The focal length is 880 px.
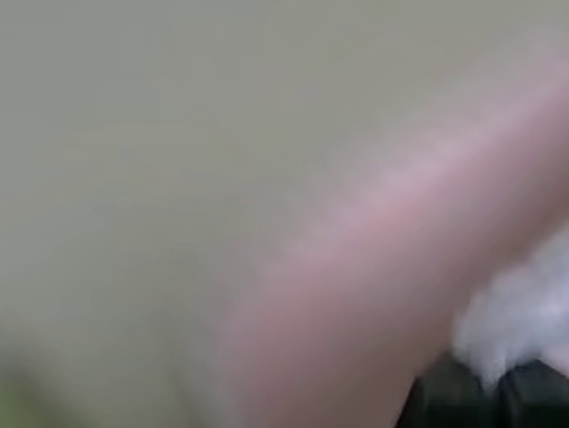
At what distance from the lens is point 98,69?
28.6 cm

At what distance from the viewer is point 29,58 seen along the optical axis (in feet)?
0.946

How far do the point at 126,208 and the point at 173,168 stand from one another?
1.8cm

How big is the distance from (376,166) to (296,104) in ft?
0.107

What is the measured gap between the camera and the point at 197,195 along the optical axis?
0.266m

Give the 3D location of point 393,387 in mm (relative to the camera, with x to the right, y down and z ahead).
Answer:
(30, 48, 237)

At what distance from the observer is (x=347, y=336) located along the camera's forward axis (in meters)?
0.244

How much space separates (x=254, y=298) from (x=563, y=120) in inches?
4.31

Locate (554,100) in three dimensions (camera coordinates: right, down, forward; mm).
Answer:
(86, -36, 272)

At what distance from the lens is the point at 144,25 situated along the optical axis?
11.48 inches

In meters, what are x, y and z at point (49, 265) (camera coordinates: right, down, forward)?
(-0.066, 0.016, 0.259)

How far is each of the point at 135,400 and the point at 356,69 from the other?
0.402 feet

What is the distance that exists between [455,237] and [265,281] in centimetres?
5.7

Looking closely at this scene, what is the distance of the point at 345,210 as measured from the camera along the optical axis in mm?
261

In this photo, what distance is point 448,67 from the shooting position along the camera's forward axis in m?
0.280

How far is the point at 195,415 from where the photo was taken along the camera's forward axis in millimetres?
239

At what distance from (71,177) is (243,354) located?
0.249ft

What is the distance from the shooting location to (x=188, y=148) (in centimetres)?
27.3
